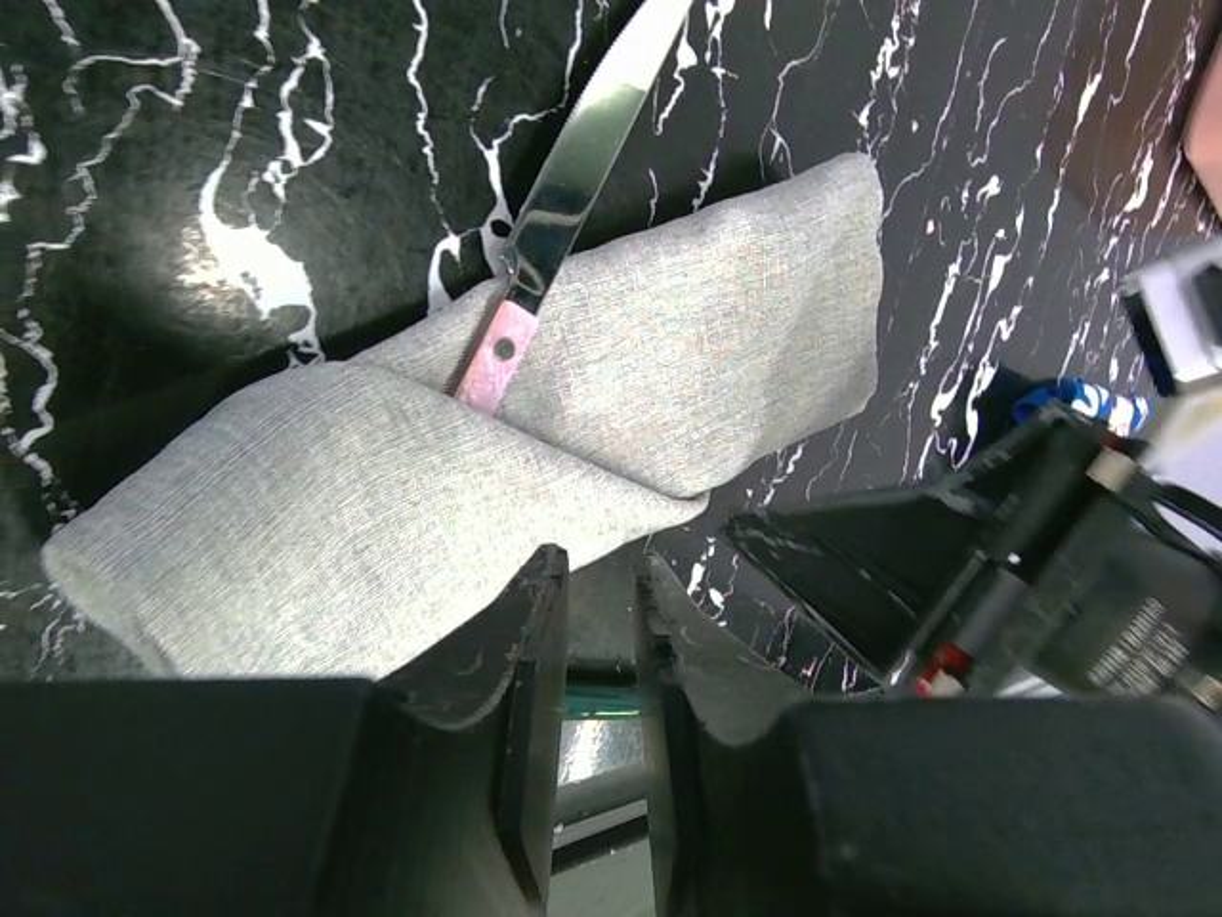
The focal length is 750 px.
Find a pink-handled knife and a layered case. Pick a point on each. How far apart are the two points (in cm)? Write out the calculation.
Pink-handled knife: at (550, 201), depth ≈ 19.8 cm
Layered case: at (478, 459), depth ≈ 18.8 cm
Difference in the image plane ≈ 7.1 cm
Depth difference = 19.8 - 18.8 = 1.0 cm
Distance = √(difference in the image plane² + depth difference²) = √(7.1² + 1.0²) = 7.2 cm
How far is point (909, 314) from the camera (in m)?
0.353
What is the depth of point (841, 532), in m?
0.249
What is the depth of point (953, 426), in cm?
41.9
